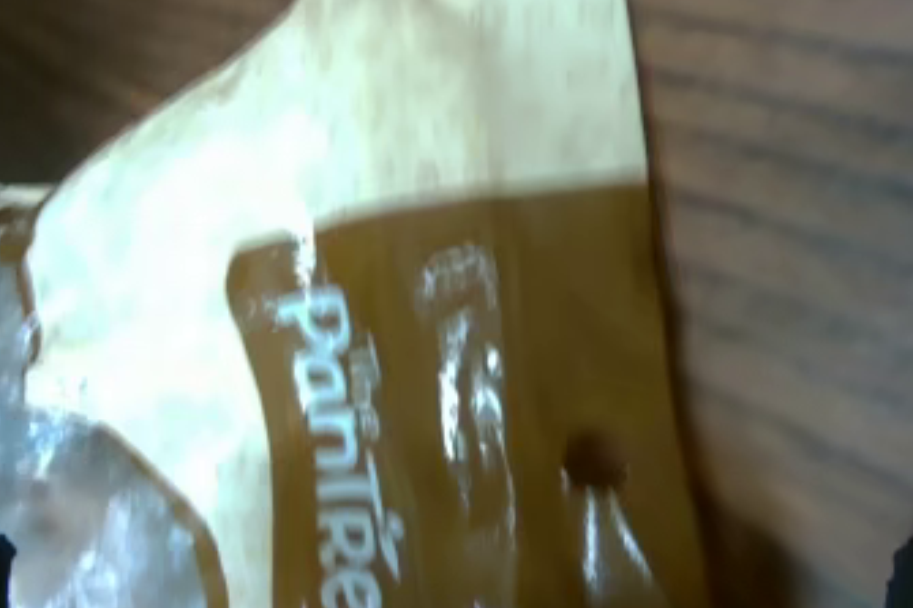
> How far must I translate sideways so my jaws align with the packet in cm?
left 3.0 cm
